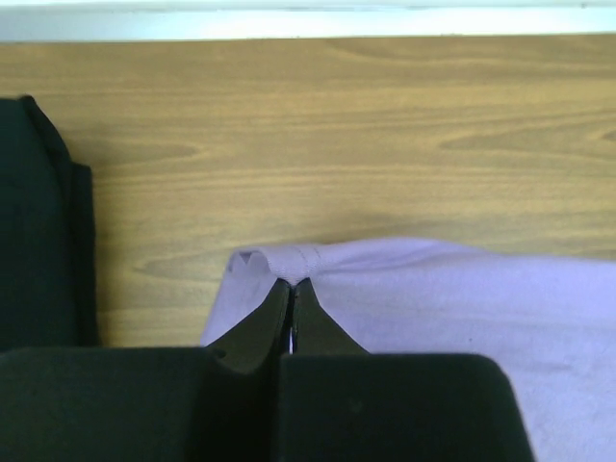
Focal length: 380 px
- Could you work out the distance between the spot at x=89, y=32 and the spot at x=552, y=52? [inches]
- I get 11.4 inches.
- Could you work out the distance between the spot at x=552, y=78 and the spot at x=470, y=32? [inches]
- I get 2.2 inches.
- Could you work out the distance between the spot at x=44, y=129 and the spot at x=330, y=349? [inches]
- I get 7.5 inches.
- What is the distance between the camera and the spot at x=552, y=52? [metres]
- Depth: 0.226 metres.
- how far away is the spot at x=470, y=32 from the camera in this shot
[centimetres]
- The spot at x=470, y=32 sits about 22.8 centimetres away.
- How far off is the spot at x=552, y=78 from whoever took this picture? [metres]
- About 0.224 metres from the camera.
